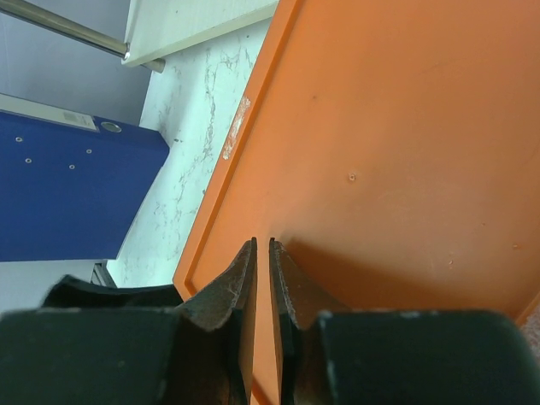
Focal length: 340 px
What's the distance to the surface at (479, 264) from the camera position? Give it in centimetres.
Estimated at 9.3 cm.
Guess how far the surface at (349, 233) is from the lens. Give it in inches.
The camera is 5.0 in from the surface at (349, 233).
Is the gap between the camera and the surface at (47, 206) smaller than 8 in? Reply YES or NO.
NO
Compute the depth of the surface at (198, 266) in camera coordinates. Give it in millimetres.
Close to 196 mm.
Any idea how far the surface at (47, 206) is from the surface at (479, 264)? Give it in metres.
Approximately 0.579 m.
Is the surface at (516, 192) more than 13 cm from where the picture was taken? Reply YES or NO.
NO
